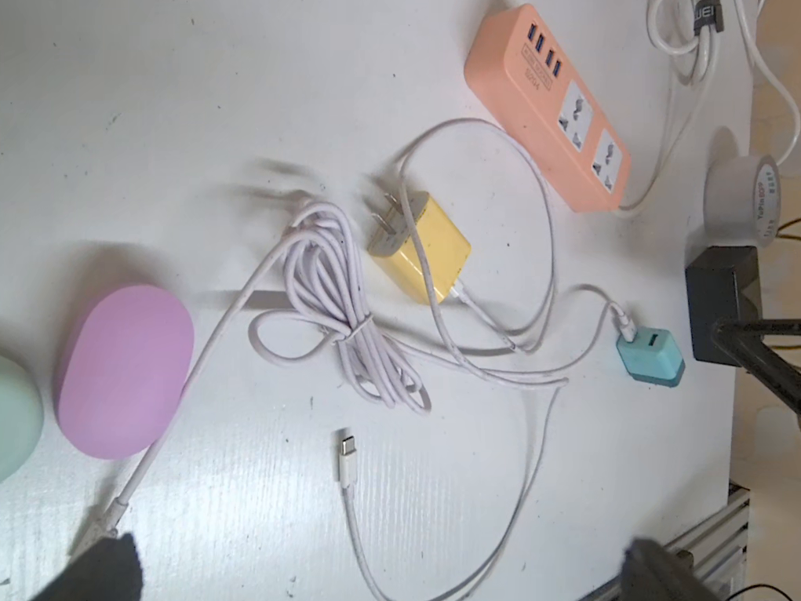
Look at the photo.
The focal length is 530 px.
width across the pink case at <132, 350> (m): 0.040
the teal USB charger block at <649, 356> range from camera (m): 0.445
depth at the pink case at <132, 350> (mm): 188
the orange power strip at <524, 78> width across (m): 0.060
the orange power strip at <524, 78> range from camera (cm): 31.4
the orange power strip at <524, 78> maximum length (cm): 15.9
